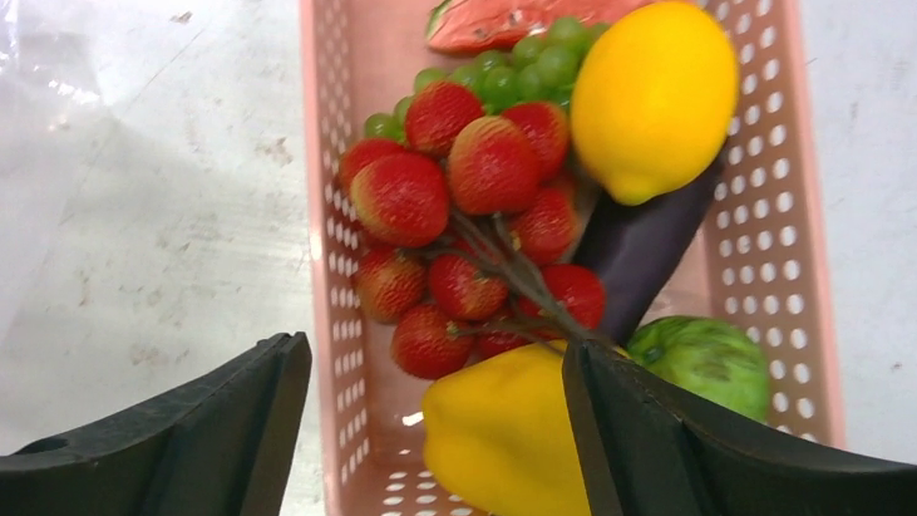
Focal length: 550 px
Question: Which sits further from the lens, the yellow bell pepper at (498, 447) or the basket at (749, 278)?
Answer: That's the basket.

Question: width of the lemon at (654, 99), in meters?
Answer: 0.076 m

